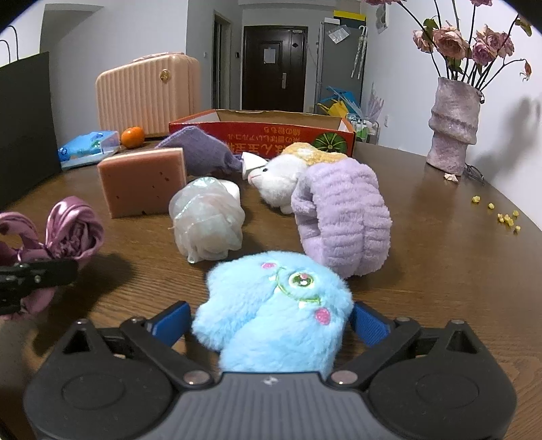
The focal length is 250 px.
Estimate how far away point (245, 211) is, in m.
0.28
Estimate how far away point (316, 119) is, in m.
0.54
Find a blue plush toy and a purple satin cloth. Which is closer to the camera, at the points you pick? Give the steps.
Blue plush toy: pixel (275, 312), depth ≈ 12.0 cm
Purple satin cloth: pixel (74, 231), depth ≈ 14.5 cm
Compare the depths: 12.0 < 14.5
Answer: blue plush toy
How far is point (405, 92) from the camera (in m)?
1.20
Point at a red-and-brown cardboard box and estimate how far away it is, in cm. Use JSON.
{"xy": [262, 133], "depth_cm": 37.9}
